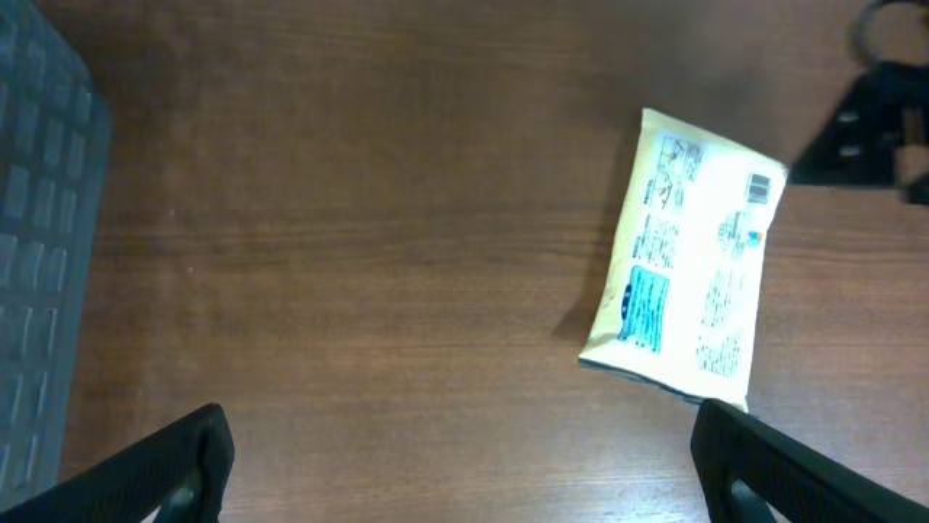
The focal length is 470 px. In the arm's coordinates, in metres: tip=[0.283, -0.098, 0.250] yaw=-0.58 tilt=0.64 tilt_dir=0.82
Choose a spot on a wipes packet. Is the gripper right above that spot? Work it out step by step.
Wipes packet: at (672, 333)
Spot straight below the gripper: (418, 366)
Gap right in the picture: about 0.197 m
Gap up in the picture: about 0.026 m
Picture right, in the arm's axes = (cos(yaw), sin(yaw)) = (cos(-0.58), sin(-0.58)) = (0.836, -0.548)
Picture up, in the arm's axes = (-sin(yaw), cos(yaw)) = (0.548, 0.836)
Move = gap right * picture right + gap up * picture up = 0.197 * (0.836, -0.548) + 0.026 * (0.548, 0.836) = (0.179, -0.086) m
Target = tip + move = (0.283, -0.098) + (0.179, -0.086) = (0.462, -0.184) m
Length of the move = sqrt(0.179^2 + (-0.086)^2) = 0.199 m
Lined up (within 0.02 m)? 0.199 >= 0.02, so no
